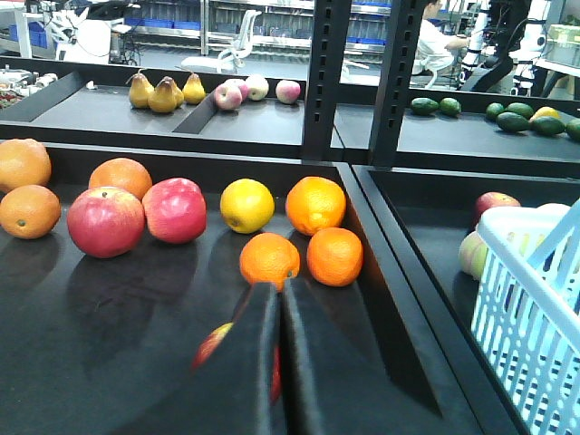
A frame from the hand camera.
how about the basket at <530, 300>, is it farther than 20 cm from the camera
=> yes
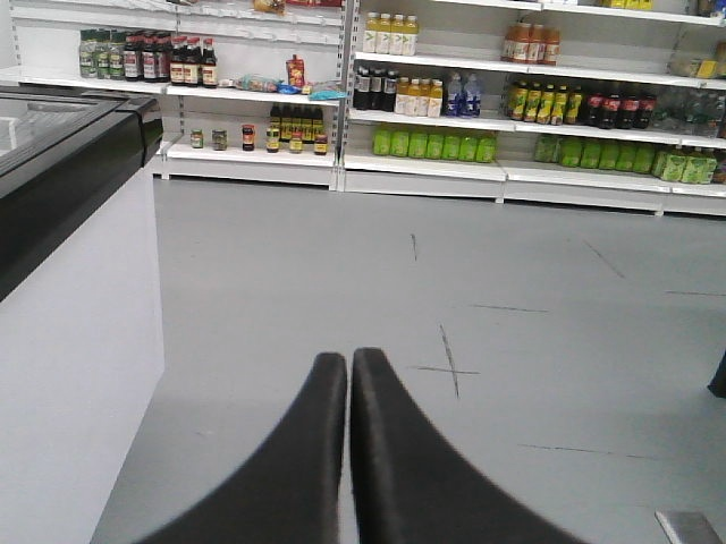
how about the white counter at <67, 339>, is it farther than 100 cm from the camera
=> no
